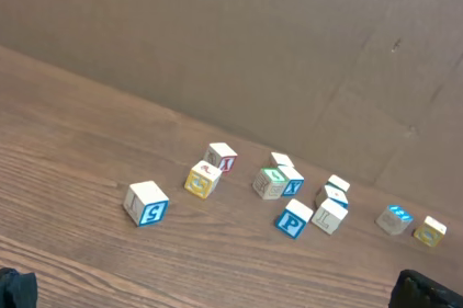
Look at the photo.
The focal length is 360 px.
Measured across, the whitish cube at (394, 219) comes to 3.7 centimetres.
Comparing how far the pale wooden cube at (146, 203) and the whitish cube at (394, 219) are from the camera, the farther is the whitish cube.
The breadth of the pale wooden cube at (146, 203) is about 3.9 centimetres.
